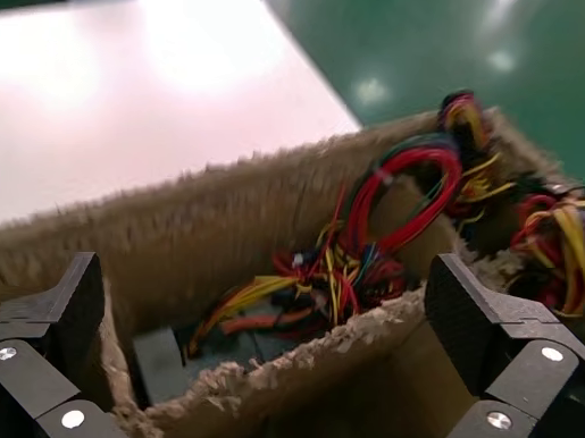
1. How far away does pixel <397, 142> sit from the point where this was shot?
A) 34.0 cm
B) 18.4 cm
A
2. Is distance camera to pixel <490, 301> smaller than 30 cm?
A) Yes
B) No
A
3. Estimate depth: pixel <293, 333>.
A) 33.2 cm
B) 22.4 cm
A
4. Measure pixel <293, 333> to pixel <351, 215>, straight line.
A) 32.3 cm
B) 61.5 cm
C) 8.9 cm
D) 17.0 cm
C
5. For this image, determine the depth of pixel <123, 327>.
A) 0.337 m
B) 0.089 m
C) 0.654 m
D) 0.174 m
A
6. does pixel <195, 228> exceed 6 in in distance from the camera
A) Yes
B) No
A
